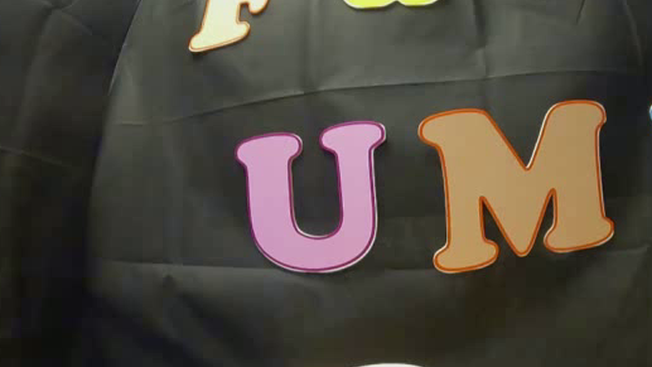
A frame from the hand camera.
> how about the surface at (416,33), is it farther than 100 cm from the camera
no
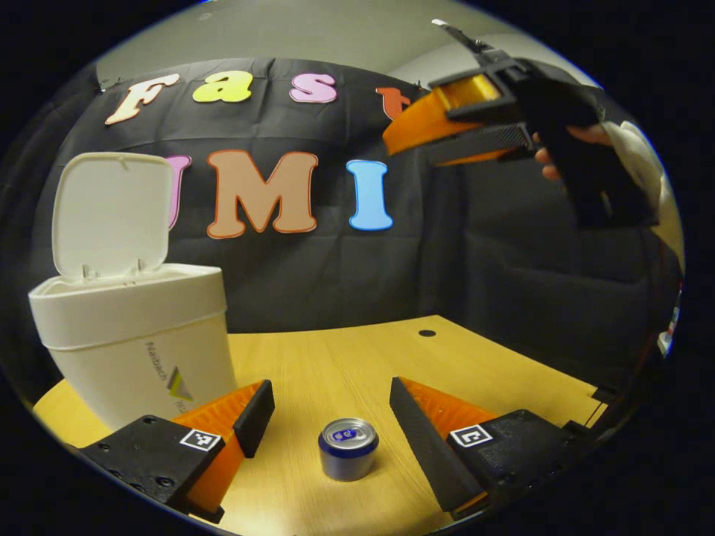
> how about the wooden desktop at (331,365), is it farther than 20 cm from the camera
yes
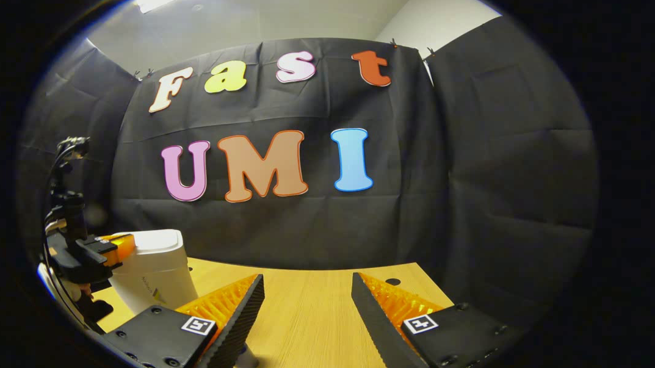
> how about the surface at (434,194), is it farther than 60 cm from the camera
yes
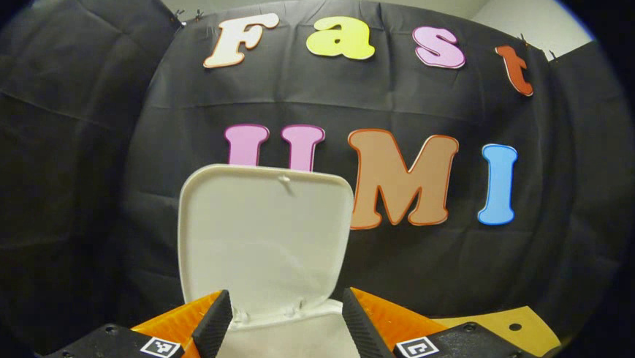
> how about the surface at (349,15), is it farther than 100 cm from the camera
no
